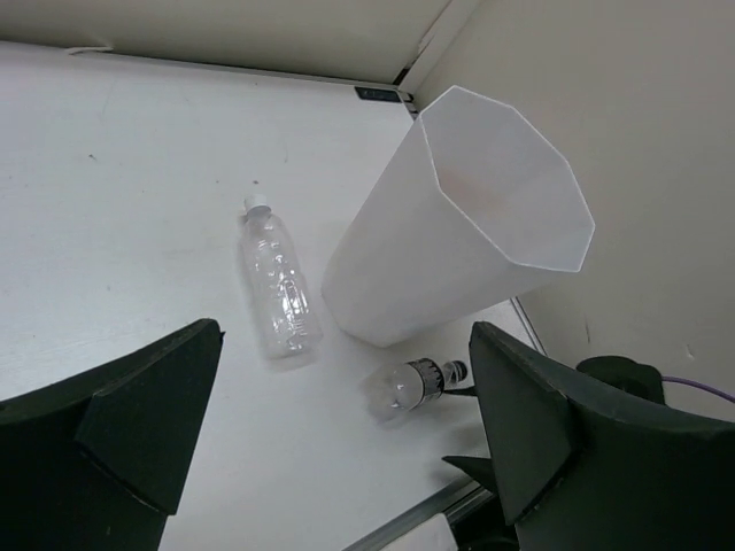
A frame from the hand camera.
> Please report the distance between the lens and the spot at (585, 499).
roughly 7.4 cm
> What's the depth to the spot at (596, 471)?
roughly 7.0 cm
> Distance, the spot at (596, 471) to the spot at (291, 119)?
roughly 74.2 cm
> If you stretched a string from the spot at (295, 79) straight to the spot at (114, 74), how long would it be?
roughly 29.3 cm
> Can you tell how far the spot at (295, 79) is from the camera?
roughly 78.6 cm
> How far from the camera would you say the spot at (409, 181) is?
roughly 40.8 cm
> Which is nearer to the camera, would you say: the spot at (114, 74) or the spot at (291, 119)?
the spot at (114, 74)
